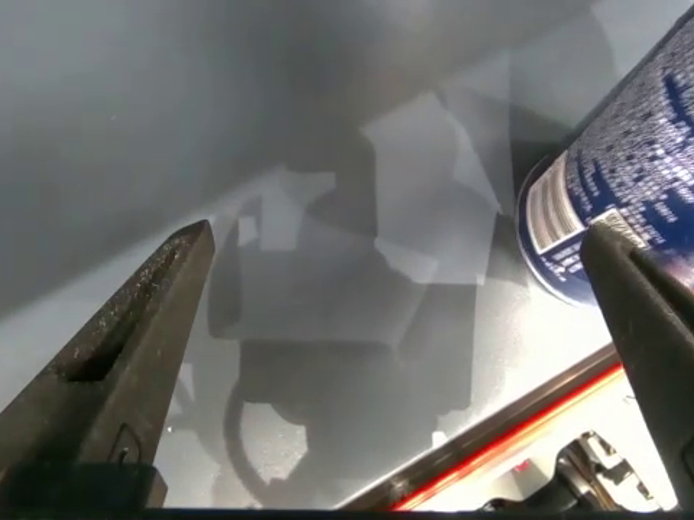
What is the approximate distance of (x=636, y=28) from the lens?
186 millimetres

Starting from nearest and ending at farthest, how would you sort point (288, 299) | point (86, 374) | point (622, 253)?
point (86, 374) → point (622, 253) → point (288, 299)

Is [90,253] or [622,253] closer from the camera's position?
[622,253]

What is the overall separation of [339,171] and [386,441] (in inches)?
3.93

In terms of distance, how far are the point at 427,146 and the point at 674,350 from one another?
0.115m

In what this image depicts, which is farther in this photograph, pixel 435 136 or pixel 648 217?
pixel 435 136

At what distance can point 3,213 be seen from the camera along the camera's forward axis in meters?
0.182

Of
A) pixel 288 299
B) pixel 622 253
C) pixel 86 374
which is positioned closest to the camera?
pixel 86 374

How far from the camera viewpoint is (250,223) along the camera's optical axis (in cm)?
17.5

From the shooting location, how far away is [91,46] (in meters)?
0.193

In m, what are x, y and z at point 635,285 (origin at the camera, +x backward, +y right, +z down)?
(-0.099, 0.062, 0.005)

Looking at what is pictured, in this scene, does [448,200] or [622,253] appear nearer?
[622,253]

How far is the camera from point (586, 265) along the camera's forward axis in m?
0.124

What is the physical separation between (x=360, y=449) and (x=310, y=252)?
0.239ft

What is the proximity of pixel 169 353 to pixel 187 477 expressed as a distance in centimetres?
8.4

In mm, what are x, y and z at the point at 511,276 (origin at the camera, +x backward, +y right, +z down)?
(-174, 61, 6)

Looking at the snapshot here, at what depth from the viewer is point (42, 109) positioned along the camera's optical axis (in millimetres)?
189

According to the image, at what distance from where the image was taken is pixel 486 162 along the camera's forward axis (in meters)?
0.180

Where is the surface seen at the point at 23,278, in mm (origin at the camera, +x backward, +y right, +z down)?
(-176, -119, 7)

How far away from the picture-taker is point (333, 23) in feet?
0.618

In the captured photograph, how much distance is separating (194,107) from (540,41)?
14.0cm

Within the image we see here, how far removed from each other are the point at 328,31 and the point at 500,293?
0.123 meters

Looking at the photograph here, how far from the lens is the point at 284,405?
0.541 ft
